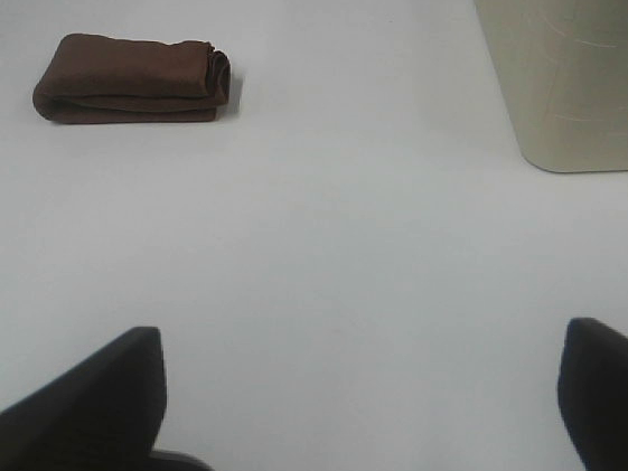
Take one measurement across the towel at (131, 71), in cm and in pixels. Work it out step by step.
Physical size ≈ 7.6 cm
Edge pixels: (131, 40), (131, 121)
Apparent size = 121 - 40 = 81 px
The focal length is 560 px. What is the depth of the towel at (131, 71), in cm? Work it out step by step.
Distance = focal length · physical size / apparent size = 560 · 7.6 / 81 = 52.5 cm
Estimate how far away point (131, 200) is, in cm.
45.9
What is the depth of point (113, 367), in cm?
9.8
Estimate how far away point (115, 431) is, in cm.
9.8
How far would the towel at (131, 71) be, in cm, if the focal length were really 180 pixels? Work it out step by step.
Distance = focal length · physical size / apparent size = 180 · 7.6 / 81 = 16.9 cm
